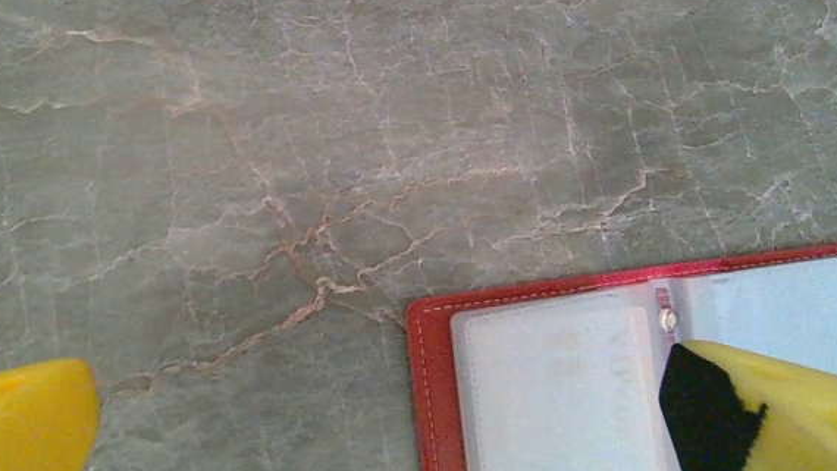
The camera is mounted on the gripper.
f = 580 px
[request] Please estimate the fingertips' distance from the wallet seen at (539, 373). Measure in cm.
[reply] 9.0 cm.
